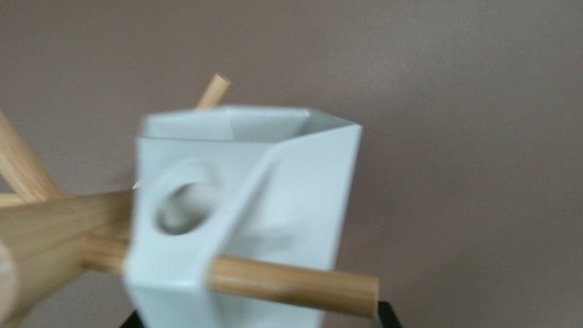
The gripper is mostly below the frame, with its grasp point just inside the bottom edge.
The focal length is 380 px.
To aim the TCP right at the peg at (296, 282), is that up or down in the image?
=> up
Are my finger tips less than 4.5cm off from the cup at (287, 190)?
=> Nope
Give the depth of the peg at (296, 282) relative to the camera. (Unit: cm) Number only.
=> 8.9
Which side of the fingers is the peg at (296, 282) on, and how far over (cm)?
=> right: 1.2
